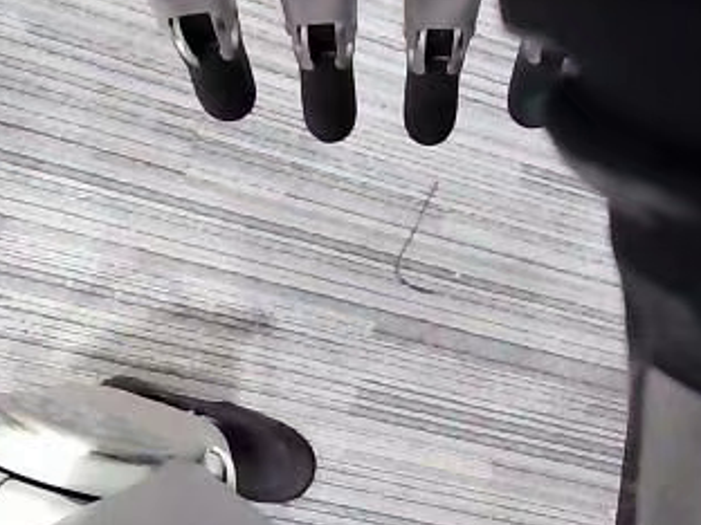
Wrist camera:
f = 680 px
(1) Depth to the spot at <603, 225>, please. (Unit: centimeters)
Solution: ~66.9cm
(2) Estimate how far from the lens the spot at <495, 512> is. (Unit: centimeters)
Solution: ~57.9cm
(3) Check whether the distance from the camera to the spot at <437, 499> is below 100cm.
Solution: yes
(4) How far away from the viewer does the spot at <488, 362> sit? (Unit: centimeters)
Solution: ~61.5cm
(5) From this vantage point, how far off is the spot at <437, 28>? (Unit: centimeters)
Solution: ~15.7cm
(6) Work out how far the spot at <488, 362> is from the spot at <423, 355>. (Unit: centimeters)
Solution: ~6.2cm
